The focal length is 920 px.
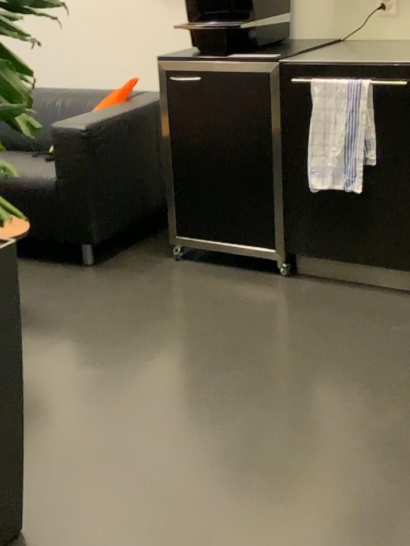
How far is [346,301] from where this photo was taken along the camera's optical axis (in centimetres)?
356

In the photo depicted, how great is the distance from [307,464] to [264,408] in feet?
1.08

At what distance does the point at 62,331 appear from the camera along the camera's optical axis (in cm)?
342

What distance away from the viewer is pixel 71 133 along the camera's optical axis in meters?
3.94

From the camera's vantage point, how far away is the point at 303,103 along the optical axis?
136 inches

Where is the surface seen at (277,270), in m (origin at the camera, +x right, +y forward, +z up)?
(0.30, 3.78, 0.01)

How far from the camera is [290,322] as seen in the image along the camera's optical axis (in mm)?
3391

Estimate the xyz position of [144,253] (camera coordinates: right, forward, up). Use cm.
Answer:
(-28, 424, 9)

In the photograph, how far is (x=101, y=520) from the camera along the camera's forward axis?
7.54 feet

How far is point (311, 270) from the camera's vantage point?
12.3 feet

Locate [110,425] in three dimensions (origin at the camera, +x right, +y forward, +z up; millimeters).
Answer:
(-283, 2738, -454)

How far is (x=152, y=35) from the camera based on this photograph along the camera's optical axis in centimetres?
450

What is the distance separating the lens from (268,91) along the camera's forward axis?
351 centimetres
